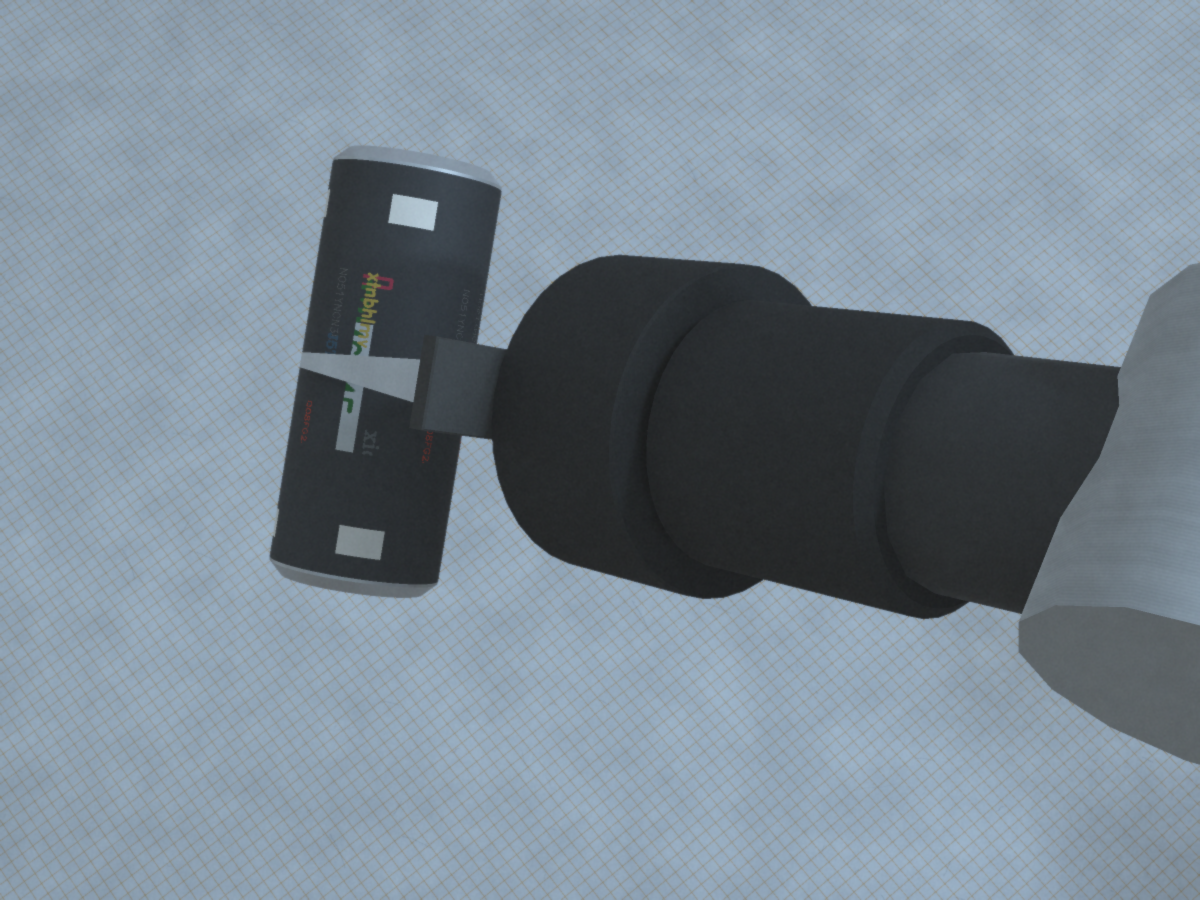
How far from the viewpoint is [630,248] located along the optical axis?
1.611 meters

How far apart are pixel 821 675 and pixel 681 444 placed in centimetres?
108.4

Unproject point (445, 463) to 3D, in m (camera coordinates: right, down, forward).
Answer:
(-0.047, 0.004, 0.523)

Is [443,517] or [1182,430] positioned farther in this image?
[443,517]

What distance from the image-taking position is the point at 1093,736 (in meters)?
1.421

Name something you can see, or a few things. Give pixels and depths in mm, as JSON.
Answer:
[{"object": "can", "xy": [381, 304], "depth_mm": 507}]

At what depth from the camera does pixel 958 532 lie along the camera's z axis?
34.8 cm

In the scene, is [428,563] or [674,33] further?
[674,33]

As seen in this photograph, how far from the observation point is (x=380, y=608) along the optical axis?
4.850 feet

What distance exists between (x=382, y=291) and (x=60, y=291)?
119.1 cm

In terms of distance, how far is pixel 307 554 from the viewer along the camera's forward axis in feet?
1.678

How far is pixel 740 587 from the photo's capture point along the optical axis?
17.18 inches

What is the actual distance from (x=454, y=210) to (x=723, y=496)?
16.5cm

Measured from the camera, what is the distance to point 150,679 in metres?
1.458

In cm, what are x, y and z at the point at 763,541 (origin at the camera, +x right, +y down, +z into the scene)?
(3.7, 2.1, 38.4)

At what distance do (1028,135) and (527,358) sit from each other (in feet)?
4.365

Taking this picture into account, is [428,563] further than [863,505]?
Yes

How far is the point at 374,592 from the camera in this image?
514mm
